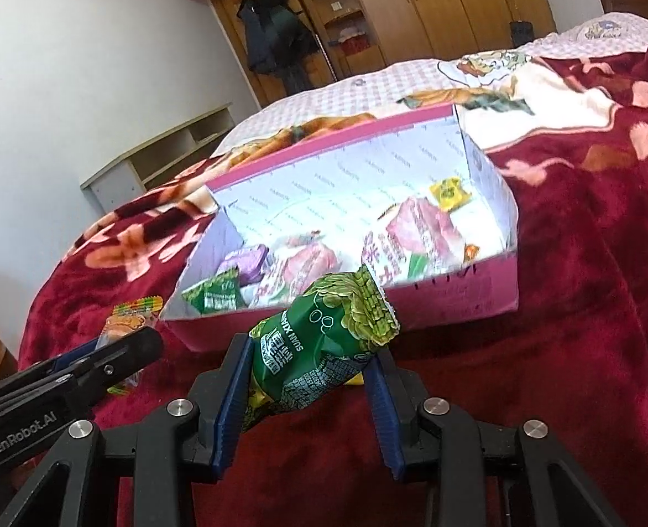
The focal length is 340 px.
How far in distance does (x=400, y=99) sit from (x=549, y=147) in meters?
0.491

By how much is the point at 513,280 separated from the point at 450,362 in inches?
2.45

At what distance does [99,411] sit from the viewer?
265 mm

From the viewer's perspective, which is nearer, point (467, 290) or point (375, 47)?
point (467, 290)

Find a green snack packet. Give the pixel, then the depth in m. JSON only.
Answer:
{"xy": [315, 342], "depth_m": 0.101}

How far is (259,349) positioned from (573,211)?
228mm

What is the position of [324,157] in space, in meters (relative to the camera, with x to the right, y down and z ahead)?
(0.001, -0.103, 0.321)

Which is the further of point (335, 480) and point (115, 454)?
point (335, 480)

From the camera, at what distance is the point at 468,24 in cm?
209.1

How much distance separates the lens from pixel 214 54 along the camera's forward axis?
2.743m

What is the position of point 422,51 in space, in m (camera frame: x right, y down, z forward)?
(0.835, -1.736, 2.338)

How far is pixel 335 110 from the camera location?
0.890 m

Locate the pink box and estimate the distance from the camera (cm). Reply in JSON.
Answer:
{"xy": [465, 295], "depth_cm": 19.0}

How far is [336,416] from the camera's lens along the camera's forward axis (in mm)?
199

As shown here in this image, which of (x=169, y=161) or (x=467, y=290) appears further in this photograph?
(x=169, y=161)

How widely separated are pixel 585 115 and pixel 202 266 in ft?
1.841

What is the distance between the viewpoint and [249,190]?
0.358m

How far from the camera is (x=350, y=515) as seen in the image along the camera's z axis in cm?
13.9

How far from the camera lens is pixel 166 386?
10.84 inches
